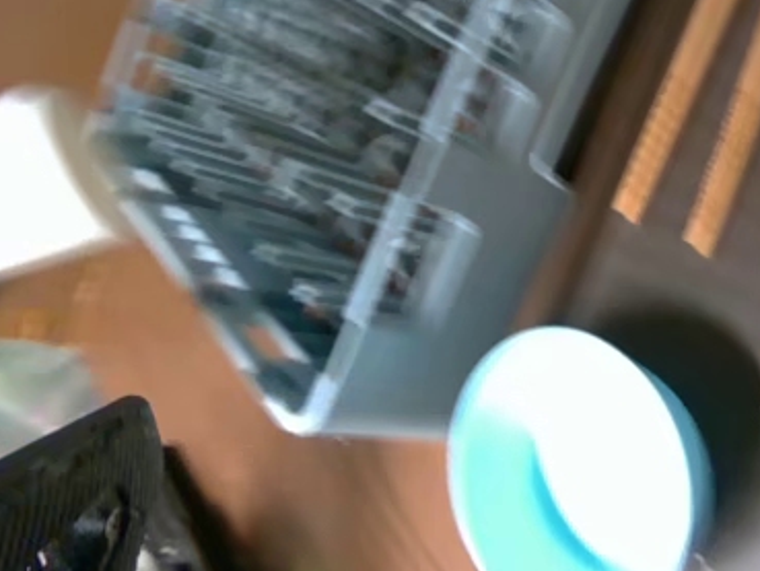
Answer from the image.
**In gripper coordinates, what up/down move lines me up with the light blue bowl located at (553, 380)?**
Down by 13.0 cm.

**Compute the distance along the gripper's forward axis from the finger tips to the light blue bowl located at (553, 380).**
Approx. 18.1 cm.

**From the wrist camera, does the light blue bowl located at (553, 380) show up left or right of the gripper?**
Right.

